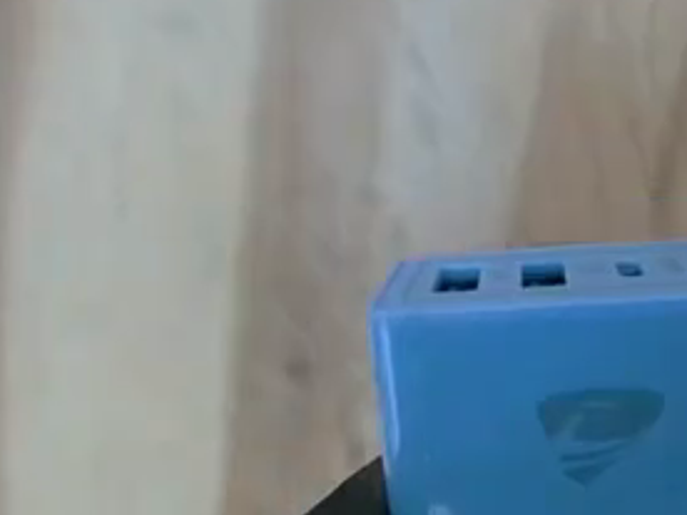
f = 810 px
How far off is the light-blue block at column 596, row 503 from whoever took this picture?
roughly 0.077m

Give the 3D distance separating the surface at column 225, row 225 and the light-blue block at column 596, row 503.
roughly 0.089m

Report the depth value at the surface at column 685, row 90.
roughly 0.124m

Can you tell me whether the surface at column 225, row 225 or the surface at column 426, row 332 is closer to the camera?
the surface at column 426, row 332

